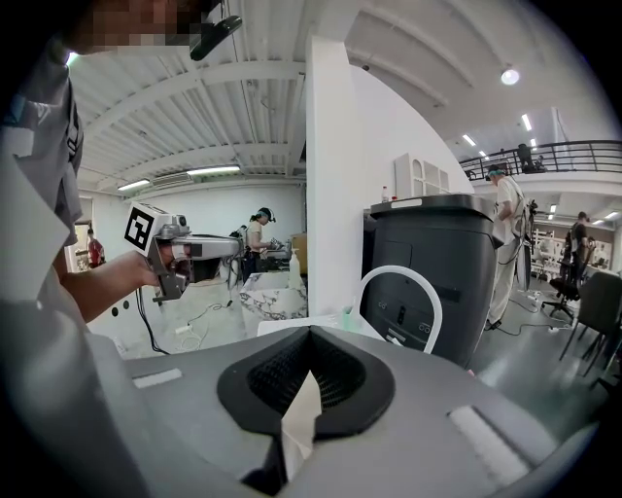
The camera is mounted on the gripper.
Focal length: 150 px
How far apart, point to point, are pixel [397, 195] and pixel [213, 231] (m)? roughly 4.2 metres
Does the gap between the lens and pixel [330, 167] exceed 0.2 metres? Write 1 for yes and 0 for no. 1
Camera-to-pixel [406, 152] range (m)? roughly 1.7 metres
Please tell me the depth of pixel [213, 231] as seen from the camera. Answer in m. roughly 3.5 metres
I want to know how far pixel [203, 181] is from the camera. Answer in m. roughly 3.3 metres
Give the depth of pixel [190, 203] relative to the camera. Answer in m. roughly 3.3 metres
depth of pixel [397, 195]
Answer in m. roughly 1.8 metres
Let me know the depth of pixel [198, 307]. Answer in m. roughly 2.0 metres
